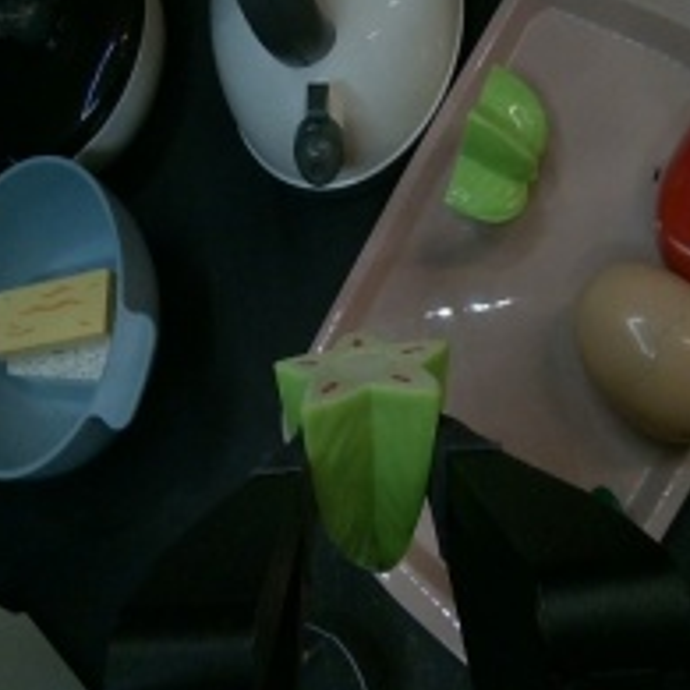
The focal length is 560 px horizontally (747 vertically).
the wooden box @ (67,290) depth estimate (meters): not in frame
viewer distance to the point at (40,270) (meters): 0.31
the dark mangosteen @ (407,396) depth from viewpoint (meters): dark mangosteen not found
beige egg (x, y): (667,345)
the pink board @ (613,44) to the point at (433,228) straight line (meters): 0.11
